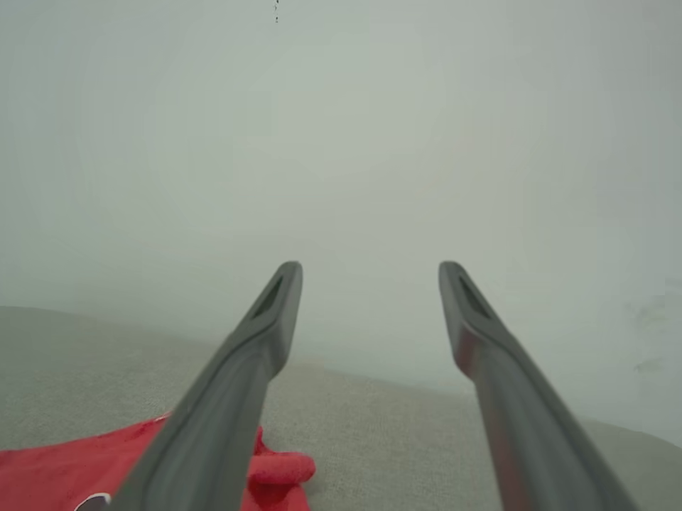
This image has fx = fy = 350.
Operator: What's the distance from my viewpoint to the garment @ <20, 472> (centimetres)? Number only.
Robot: 25.2
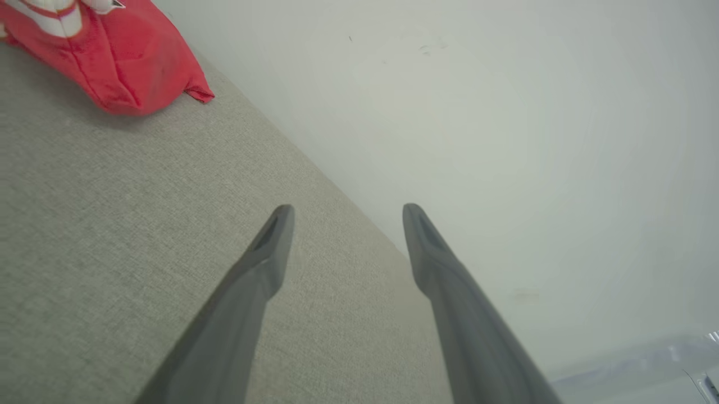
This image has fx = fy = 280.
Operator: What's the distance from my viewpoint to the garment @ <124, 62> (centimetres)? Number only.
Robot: 19.6
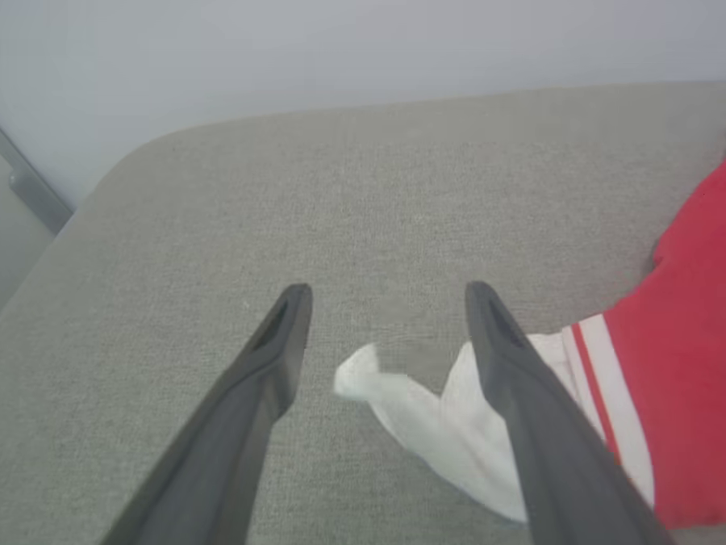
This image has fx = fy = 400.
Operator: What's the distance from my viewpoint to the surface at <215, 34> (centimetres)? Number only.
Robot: 52.1
